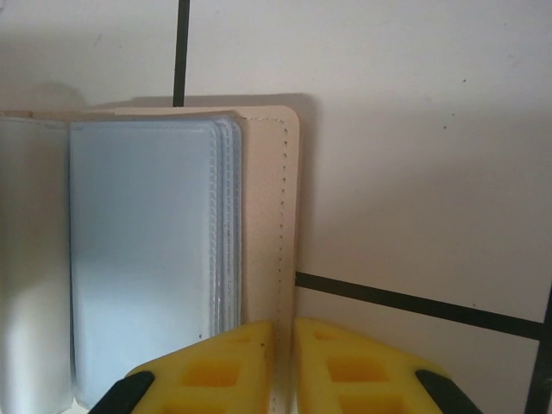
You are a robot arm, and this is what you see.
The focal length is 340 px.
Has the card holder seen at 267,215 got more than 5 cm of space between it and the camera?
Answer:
Yes.
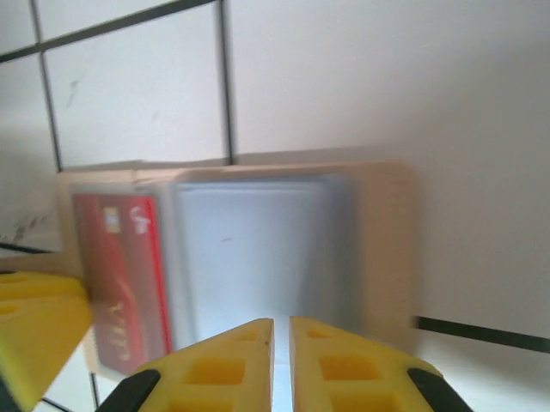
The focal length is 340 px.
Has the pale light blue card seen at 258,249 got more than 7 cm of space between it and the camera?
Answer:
Yes.
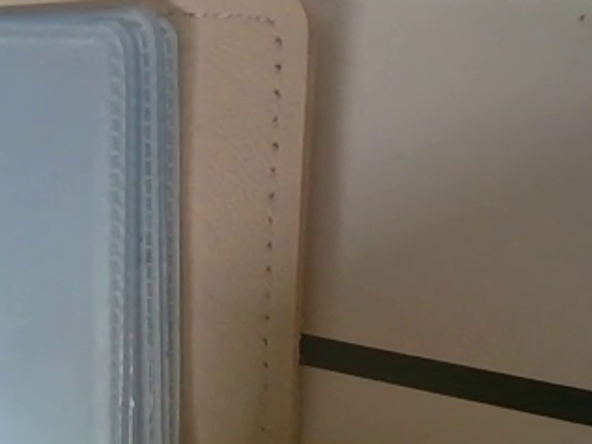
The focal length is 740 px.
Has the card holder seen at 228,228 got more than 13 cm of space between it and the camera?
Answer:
No.
